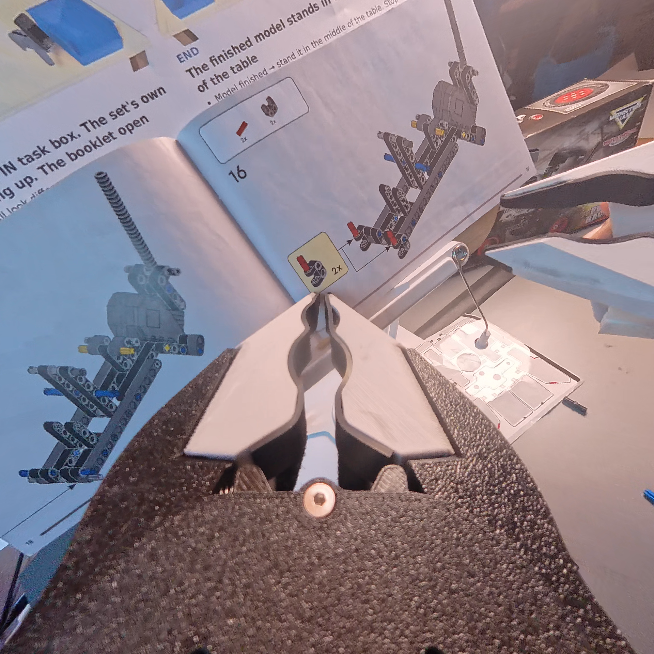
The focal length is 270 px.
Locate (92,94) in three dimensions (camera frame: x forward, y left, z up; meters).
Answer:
(0.122, 0.104, 0.103)

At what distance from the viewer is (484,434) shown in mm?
69

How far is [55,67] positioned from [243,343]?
147mm

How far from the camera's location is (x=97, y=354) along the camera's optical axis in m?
0.13

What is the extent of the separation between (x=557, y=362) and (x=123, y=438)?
348 mm

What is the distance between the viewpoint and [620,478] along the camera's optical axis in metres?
0.20

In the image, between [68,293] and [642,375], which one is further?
[642,375]

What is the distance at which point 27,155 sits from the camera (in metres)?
0.12

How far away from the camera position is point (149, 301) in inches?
5.07

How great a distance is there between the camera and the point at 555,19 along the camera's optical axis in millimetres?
1490

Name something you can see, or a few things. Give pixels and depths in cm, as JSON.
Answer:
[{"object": "larger printed sheet", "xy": [106, 117], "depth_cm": 12.4}, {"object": "white stand", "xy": [417, 276], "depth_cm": 16.6}, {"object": "sticker sheet", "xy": [495, 382], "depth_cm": 26.9}, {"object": "open instruction booklet", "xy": [318, 184], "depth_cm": 14.7}]

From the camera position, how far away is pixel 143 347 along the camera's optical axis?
0.434 ft

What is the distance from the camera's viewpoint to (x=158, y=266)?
0.416 ft

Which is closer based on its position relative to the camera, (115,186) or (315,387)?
(115,186)

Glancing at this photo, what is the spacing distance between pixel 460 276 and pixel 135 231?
383mm

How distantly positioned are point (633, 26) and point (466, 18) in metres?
1.60

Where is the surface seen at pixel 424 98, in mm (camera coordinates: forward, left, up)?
(160, -57, 133)
